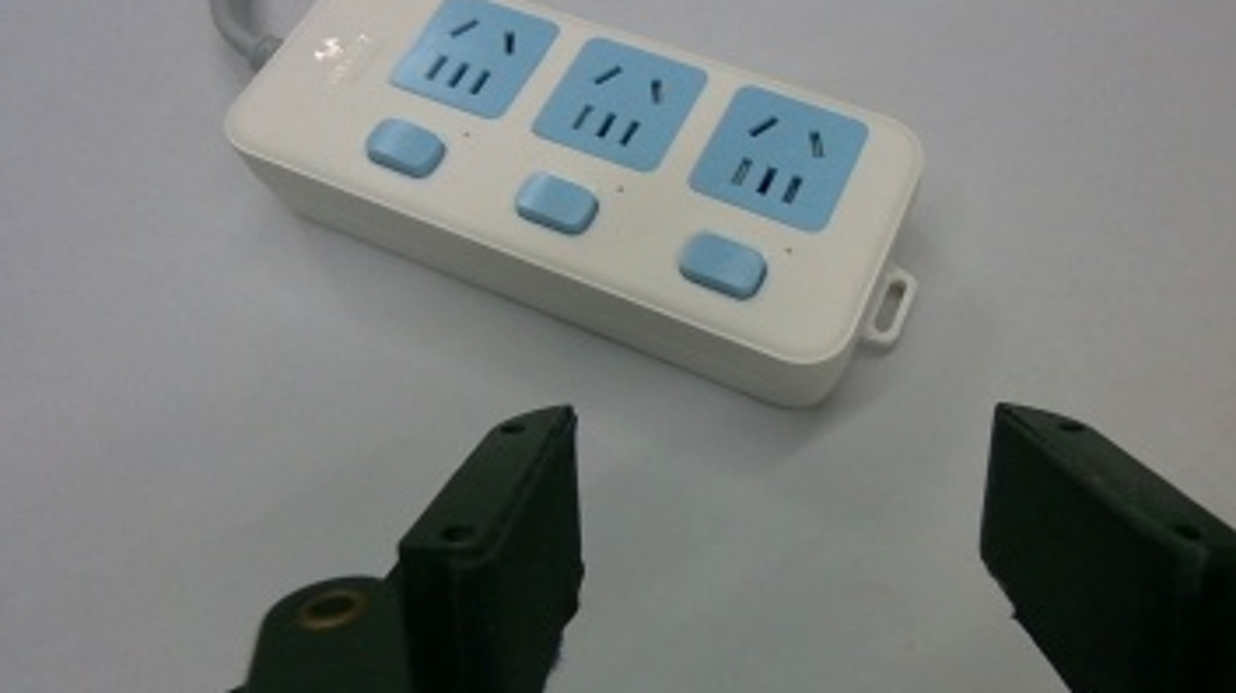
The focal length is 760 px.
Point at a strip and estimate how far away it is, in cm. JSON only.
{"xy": [579, 180], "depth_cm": 17.8}
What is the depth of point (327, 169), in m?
0.18
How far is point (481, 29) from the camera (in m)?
0.20
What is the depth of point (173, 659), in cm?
16.9
